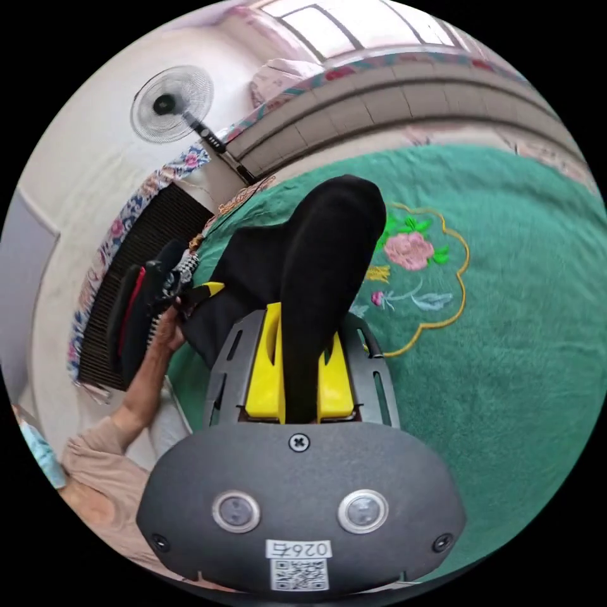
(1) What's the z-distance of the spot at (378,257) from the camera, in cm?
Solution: About 23.5 cm.
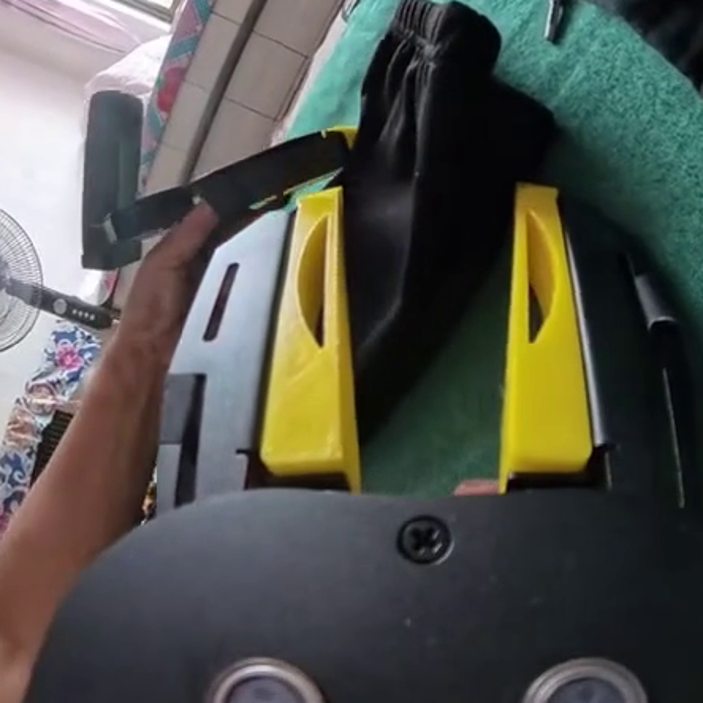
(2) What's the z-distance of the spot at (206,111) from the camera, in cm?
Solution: About 148.9 cm.
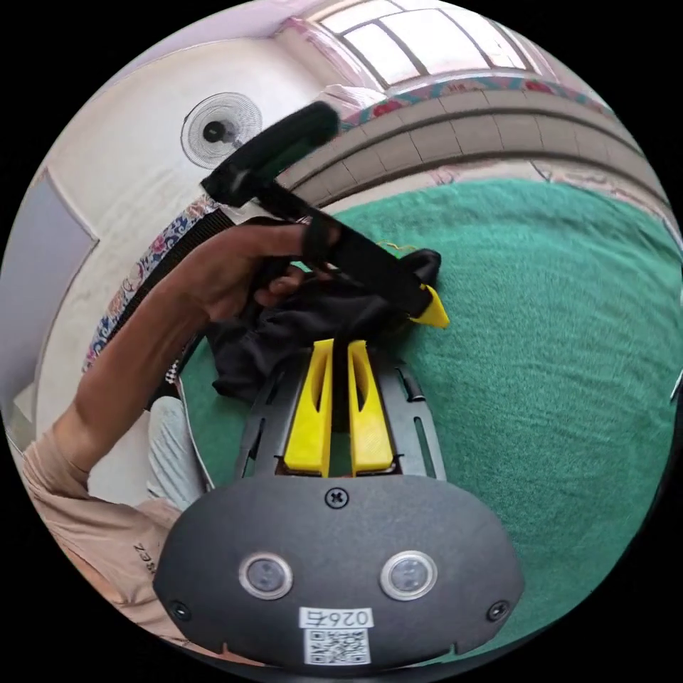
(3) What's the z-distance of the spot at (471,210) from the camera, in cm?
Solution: About 28.1 cm.
